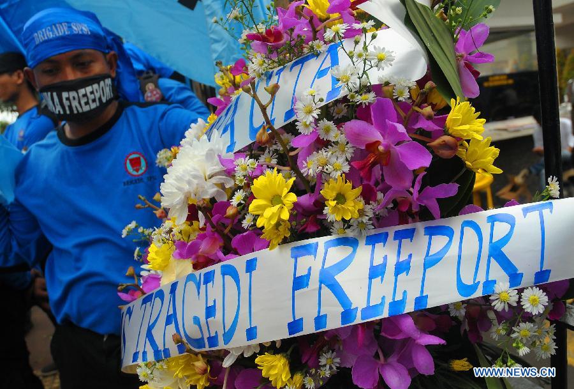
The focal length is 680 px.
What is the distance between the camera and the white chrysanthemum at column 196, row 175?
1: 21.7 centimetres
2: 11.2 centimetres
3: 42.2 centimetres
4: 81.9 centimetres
4
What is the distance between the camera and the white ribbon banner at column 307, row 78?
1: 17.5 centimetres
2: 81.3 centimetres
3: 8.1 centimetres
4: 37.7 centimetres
2
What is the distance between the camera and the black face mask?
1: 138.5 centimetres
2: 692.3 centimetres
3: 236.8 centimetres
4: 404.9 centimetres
1
